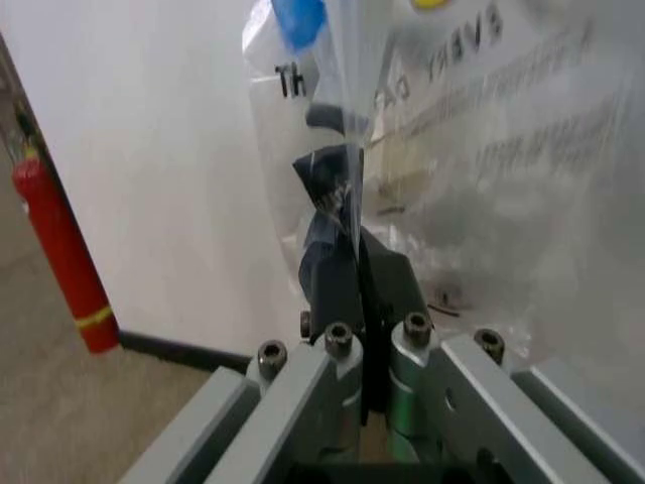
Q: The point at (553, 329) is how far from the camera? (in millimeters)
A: about 430 millimeters
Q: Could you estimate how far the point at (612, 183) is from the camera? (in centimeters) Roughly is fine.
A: about 36 centimeters
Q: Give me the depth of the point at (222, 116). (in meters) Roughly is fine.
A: about 0.53 meters
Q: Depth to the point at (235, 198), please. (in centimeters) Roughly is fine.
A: about 57 centimeters
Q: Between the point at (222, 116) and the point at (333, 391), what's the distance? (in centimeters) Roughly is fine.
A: about 51 centimeters
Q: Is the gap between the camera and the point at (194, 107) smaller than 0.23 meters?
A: no
